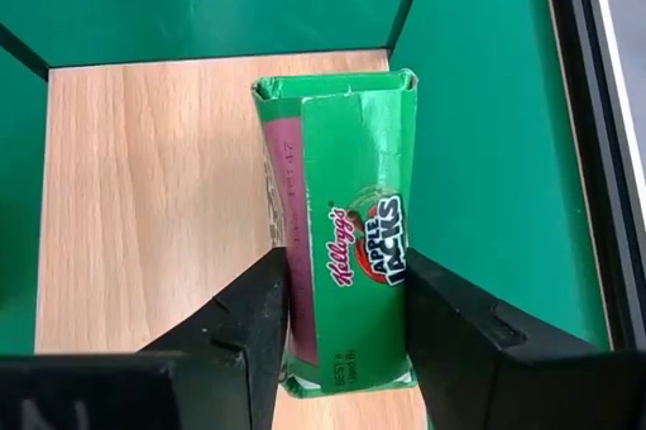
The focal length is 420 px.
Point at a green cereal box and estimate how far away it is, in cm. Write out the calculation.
Position in the image: (338, 118)
Endpoints: (334, 75), (352, 389)
Size in pixels = √((352 - 334)² + (389 - 75)²) = 315 px
True size ≈ 7.1 cm
Depth = focal length · true size / size in pixels = 420 · 7.1 / 315 = 9.5 cm
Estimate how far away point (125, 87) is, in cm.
23.0
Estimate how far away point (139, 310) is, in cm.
21.1
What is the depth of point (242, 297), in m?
0.076
